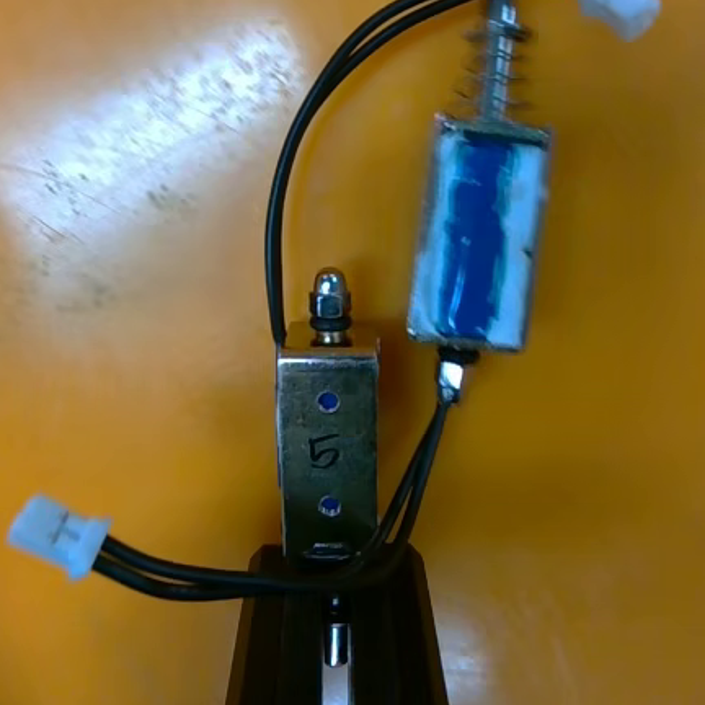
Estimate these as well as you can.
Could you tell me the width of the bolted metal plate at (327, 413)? Somewhere near 1.3 cm.
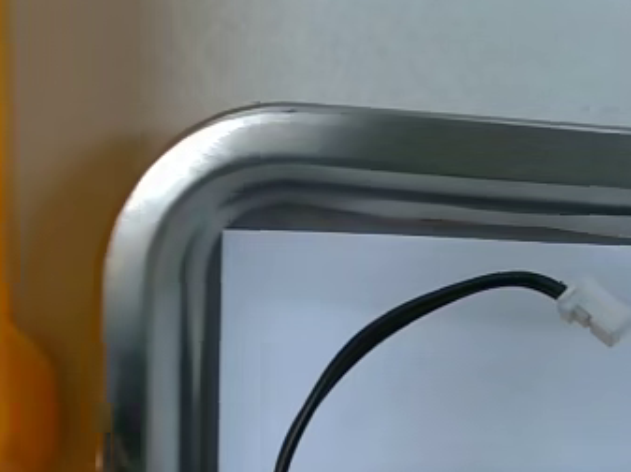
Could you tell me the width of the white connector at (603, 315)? Somewhere near 1.1 cm.
